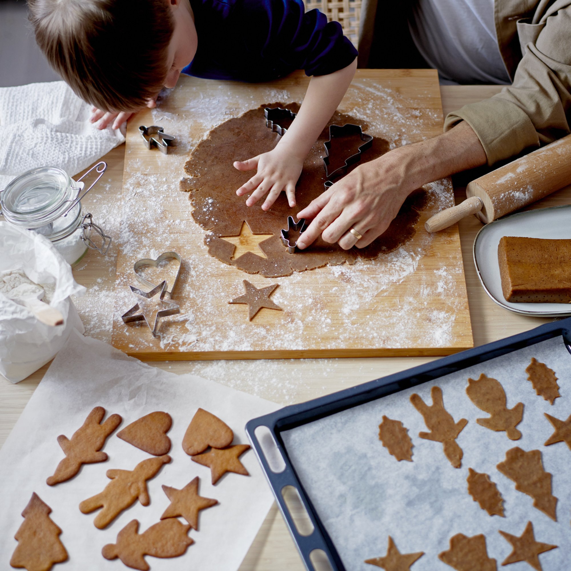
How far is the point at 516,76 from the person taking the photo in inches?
43.5

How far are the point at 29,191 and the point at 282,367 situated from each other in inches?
22.7

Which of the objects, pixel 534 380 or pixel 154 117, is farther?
pixel 154 117

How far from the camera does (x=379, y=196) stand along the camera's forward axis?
0.99 m

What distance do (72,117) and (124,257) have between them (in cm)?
46

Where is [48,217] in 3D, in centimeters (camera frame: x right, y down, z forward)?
(-43, -12, 88)

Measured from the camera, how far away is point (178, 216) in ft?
3.42

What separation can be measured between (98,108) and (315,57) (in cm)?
47

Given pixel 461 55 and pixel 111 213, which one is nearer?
pixel 111 213

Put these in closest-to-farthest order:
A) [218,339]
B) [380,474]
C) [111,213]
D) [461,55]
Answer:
[380,474] → [218,339] → [111,213] → [461,55]

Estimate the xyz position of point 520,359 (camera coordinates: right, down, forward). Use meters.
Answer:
(0.41, 0.13, 0.84)

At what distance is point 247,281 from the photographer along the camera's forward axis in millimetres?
952

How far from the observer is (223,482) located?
0.76 metres

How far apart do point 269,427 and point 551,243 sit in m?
0.64

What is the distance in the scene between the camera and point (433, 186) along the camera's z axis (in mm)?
1082

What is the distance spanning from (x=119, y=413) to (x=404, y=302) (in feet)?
1.81

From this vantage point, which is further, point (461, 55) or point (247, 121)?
point (461, 55)

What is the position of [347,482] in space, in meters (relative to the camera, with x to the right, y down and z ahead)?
(0.09, 0.30, 0.73)

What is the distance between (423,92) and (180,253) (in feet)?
2.43

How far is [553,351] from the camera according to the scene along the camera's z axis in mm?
847

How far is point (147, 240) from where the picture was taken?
3.31ft

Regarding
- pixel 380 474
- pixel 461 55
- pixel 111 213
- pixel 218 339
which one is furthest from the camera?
pixel 461 55

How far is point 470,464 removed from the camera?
29.7 inches
